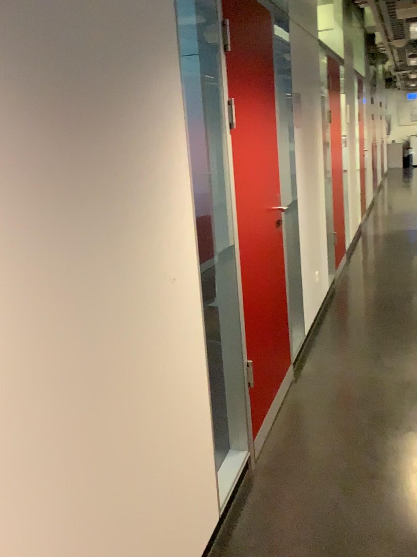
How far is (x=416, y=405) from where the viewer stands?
10.5 ft

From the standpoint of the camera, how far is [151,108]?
1734mm

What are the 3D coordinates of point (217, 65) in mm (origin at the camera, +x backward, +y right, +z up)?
(-2485, 36, 885)

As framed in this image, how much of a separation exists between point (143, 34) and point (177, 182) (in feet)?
1.58

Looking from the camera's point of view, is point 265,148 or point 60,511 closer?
point 60,511

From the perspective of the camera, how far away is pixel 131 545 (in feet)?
5.35

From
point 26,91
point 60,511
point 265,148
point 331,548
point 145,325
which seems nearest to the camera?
point 26,91

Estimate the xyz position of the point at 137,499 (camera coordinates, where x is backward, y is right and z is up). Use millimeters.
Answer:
(-1664, -189, -589)

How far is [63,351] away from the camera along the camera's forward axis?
132 cm

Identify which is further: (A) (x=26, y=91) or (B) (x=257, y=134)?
(B) (x=257, y=134)

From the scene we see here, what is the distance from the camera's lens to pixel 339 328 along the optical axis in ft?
14.8

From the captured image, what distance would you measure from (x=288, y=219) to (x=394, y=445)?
1.45 meters

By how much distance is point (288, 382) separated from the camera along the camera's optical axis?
3.58 m

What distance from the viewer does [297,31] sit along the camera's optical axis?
3.92m

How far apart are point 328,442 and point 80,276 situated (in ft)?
6.32

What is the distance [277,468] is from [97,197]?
176 cm

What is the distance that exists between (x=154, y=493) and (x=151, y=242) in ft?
2.35

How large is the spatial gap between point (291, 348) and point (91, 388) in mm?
2473

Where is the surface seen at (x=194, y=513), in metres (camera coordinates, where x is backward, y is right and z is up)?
(-2.11, -0.05, -0.80)

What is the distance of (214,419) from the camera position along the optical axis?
2527 millimetres

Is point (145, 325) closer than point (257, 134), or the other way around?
point (145, 325)

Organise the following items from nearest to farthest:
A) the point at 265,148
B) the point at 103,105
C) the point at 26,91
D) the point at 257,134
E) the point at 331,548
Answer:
the point at 26,91
the point at 103,105
the point at 331,548
the point at 257,134
the point at 265,148

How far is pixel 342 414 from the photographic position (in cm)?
318
